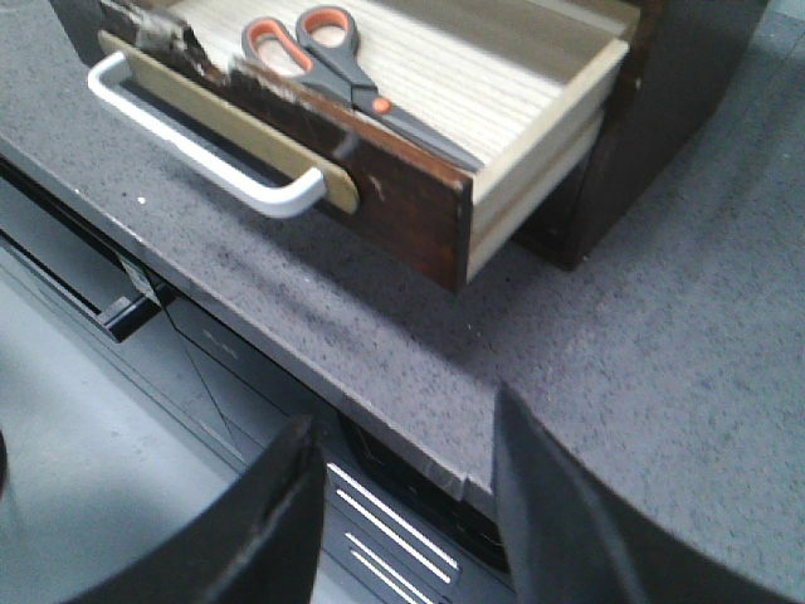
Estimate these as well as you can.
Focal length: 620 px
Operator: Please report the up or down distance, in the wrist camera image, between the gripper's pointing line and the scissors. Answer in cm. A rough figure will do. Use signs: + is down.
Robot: -6
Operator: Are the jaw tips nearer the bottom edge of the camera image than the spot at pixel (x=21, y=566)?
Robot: No
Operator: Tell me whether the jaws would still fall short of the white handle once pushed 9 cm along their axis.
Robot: Yes
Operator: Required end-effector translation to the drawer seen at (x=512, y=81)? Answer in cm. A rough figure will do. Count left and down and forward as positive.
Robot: [-7, -6, 31]
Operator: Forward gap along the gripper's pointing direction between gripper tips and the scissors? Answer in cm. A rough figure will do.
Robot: 32
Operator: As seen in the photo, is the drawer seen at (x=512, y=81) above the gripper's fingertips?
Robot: Yes
